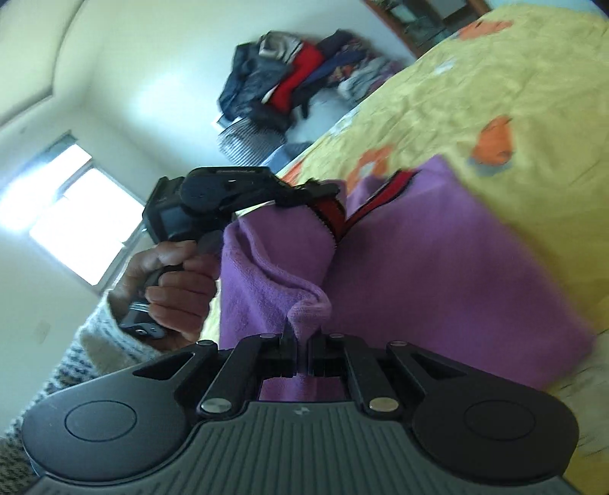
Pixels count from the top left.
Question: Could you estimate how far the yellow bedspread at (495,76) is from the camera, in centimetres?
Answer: About 26 centimetres

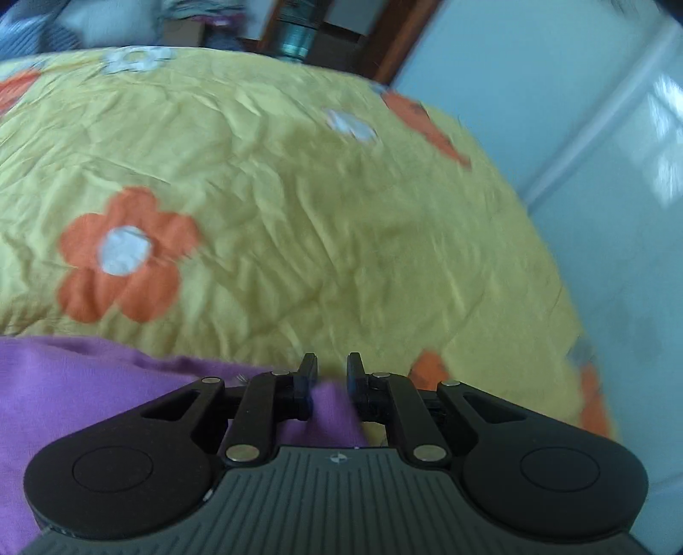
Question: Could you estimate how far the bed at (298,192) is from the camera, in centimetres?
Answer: About 23 centimetres

